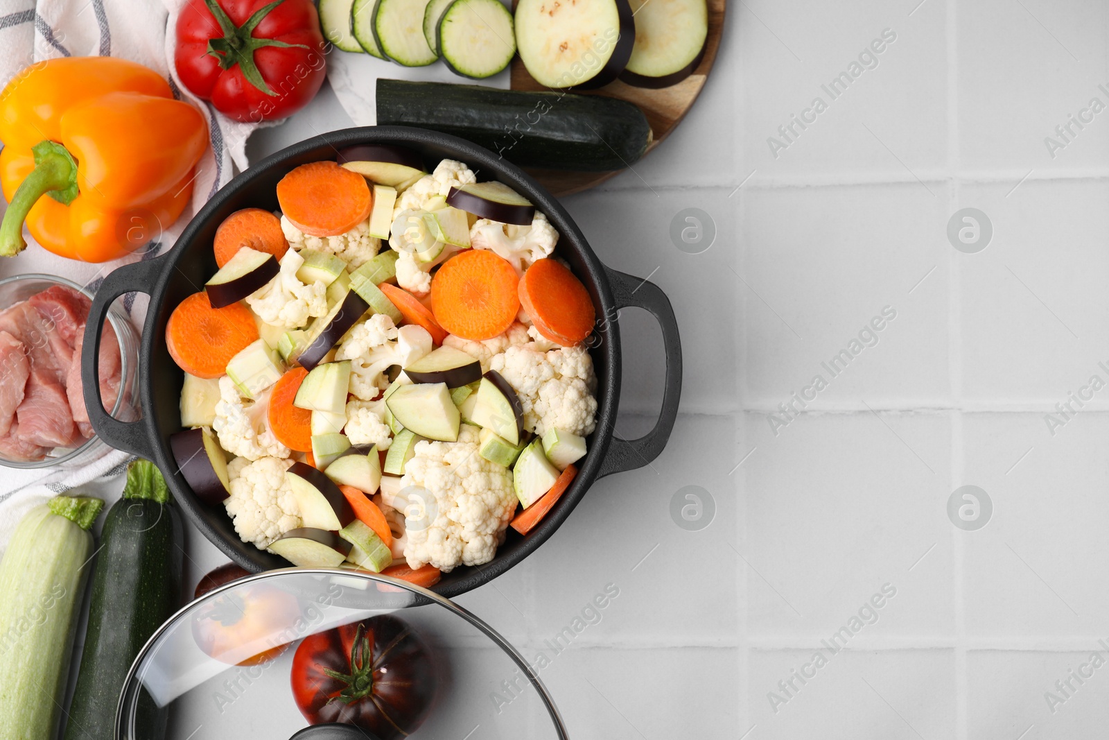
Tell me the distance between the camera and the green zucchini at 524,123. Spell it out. twenty-four inches
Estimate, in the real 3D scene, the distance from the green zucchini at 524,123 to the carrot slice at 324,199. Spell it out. five inches
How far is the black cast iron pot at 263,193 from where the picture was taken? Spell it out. twenty-four inches
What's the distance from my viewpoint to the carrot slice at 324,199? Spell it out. twenty-three inches
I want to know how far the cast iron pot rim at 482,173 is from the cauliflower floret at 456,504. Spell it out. seven inches
